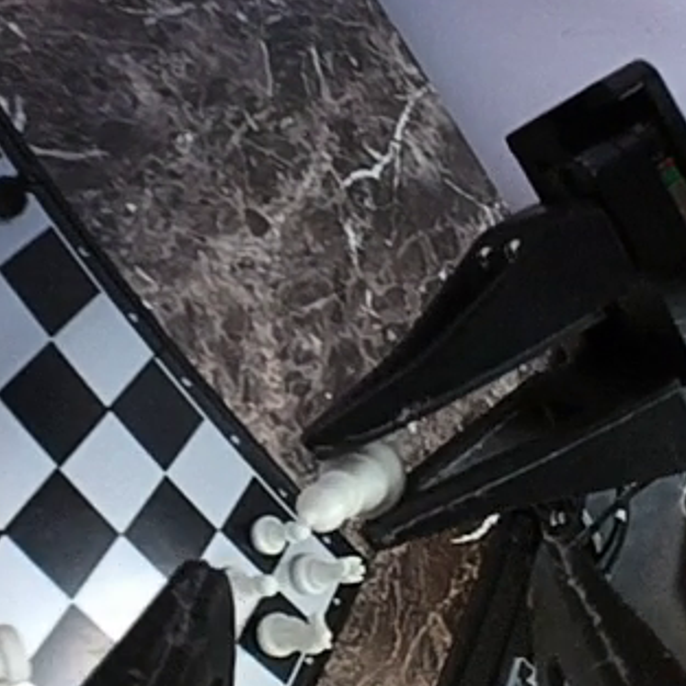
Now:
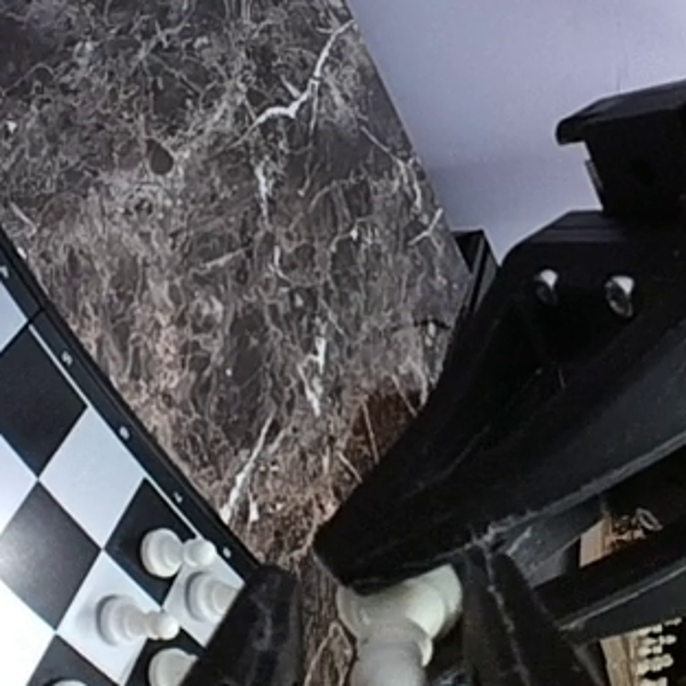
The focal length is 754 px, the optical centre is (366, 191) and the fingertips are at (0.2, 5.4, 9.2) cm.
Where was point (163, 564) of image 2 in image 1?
[269, 543]
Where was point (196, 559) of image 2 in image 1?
[295, 538]
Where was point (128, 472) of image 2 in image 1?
[239, 471]
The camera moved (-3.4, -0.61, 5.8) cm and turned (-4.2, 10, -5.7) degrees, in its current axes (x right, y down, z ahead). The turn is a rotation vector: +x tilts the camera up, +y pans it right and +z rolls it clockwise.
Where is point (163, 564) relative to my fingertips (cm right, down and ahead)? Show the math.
Match in image 1: (269, 543)
Lens distortion: too large to triangulate
Estimated depth ≈ 21.2 cm
Right of the camera ≈ -6.4 cm
Down from the camera ≈ 11.8 cm
From the fingertips = (right, down, depth) − fingertips = (-6.4, 11.8, 21.2) − (0.2, 5.4, 9.2) = (-6.6, 6.4, 12.0) cm
Between the fingers? no
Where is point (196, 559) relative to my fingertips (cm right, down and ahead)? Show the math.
Match in image 1: (295, 538)
Lens distortion: large, but it has little effect on this depth
Corrected for the turn = (295, 538) rotated by (4.2, -10, 5.7) degrees = (131, 469)
Disparity in y = 469 − 559 = -90 px
Pixels from centre = 469 − 191 = 278 px
Depth = (focal length × move down − pixels from centre × move ahead) / disparity = (754 × (-0.61) − 278 × 5.8) / (-90) = (-459.94 − 1612.4) / (-90) = -2072.34 / (-90) = 23.0 cm
Right of the camera ≈ -5.8 cm
Down from the camera ≈ 12.5 cm
From the fingertips = (right, down, depth) − fingertips = (-5.8, 12.5, 23.0) − (0.2, 5.4, 9.2) = (-6.0, 7.1, 13.8) cm
Between the fingers? no
